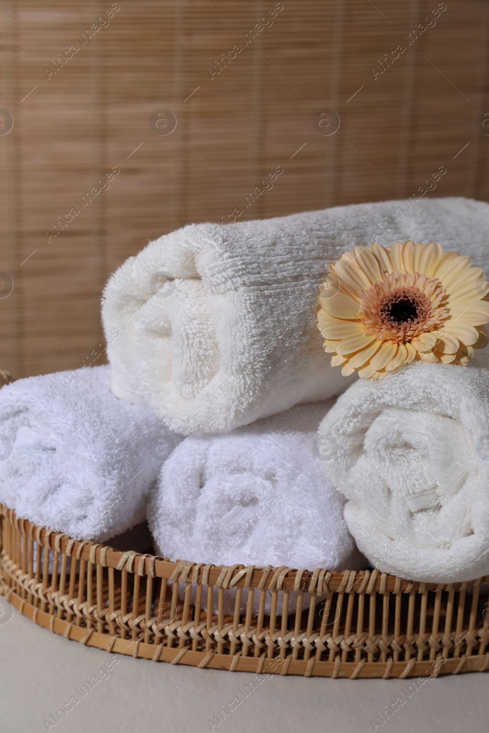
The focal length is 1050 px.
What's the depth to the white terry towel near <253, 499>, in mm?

546 mm

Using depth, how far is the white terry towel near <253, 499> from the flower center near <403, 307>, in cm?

12.6 cm

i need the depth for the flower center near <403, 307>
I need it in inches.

20.9 in

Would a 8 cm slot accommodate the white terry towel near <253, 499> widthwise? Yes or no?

No

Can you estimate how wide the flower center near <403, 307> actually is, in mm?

43 mm

